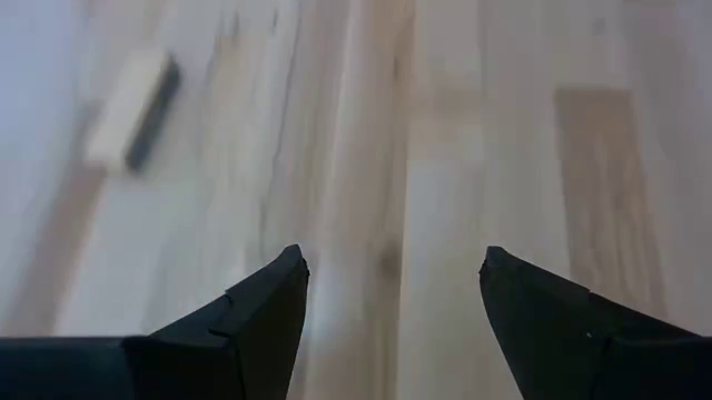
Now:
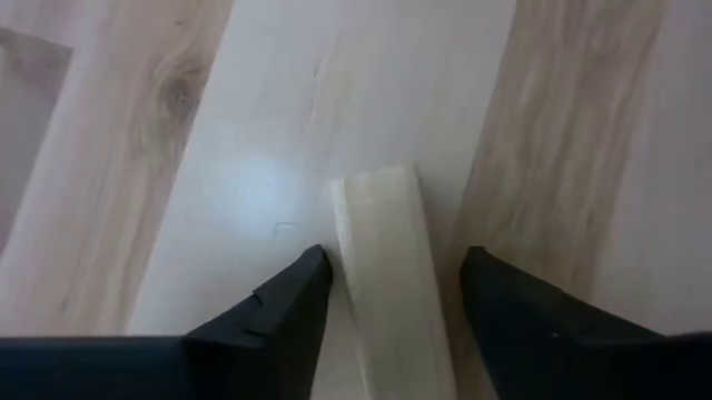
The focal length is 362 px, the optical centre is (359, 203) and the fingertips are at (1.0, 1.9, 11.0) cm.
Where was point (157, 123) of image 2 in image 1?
[379, 290]
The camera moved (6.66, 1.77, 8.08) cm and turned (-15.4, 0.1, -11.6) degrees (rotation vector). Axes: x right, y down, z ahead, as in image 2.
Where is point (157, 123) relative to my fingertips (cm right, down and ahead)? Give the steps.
In image 1: (379, 290)
Lens distortion: small
Without the rotation = (379, 290) rotated by (15.4, -0.1, 11.6) degrees = (370, 194)
Parallax in x = 370 - 157 = 213 px
Pixels from centre = 370 - 359 = 11 px
Depth = (focal length * move right - pixels from centre * move ahead) / parallax = (362 * 6.66 - 11 * 8.08) / 213 = (2410.92 - 88.88) / 213 = 2322.04 / 213 = 10.9 cm
Right of the camera = (x - centre x) * depth / focal length = (157 - 359) * 10.9 / 362 = -6.1 cm
Down from the camera = (y - centre y) * depth / focal length = (123 - 203) * 10.9 / 362 = -2.4 cm
Offset = (right, down, depth) - fingertips = (-6.1, -2.4, 10.9) - (1.0, 1.9, 11.0) = (-7.1, -4.3, -0.1) cm
Between the fingers? no
